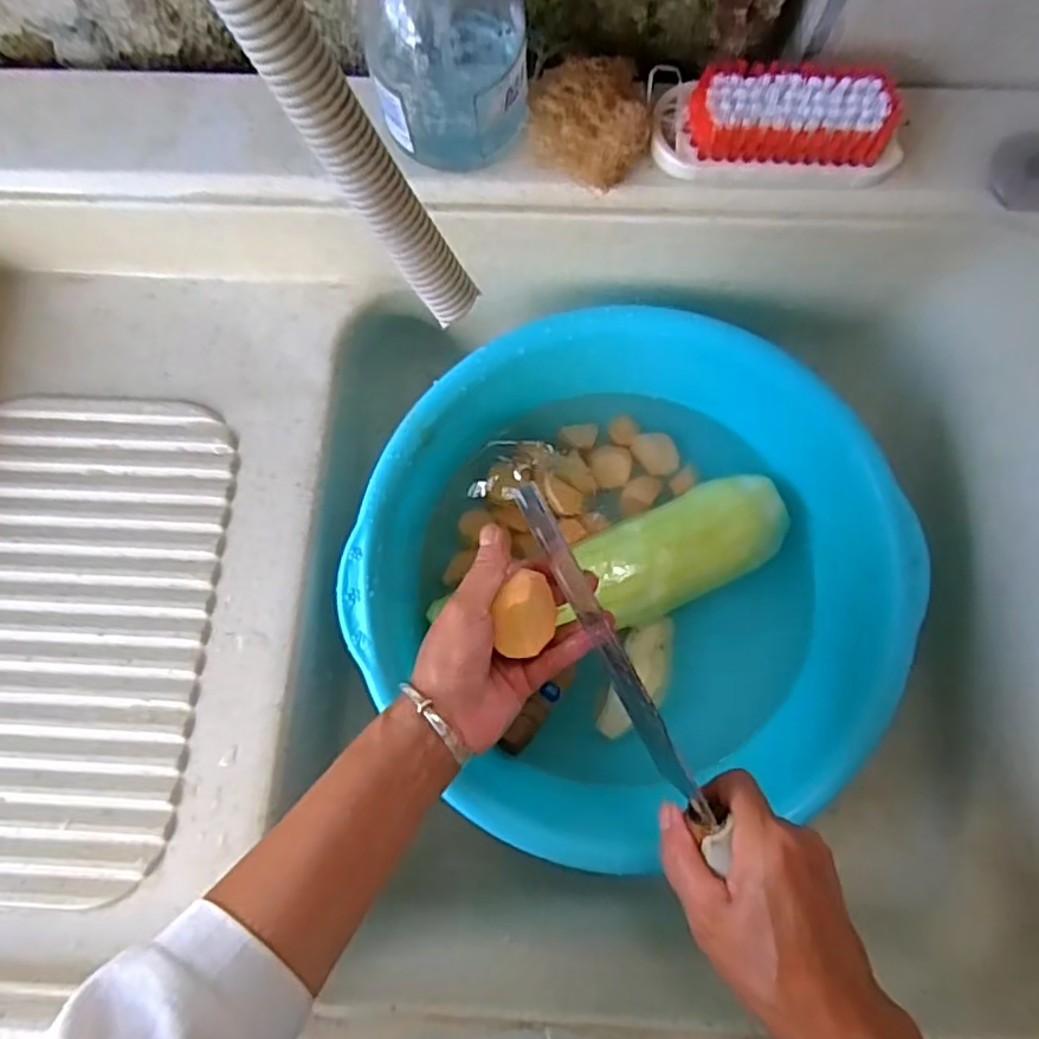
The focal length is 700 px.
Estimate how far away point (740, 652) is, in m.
0.45
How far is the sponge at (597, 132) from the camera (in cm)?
40.2
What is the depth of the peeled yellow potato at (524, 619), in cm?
40.0
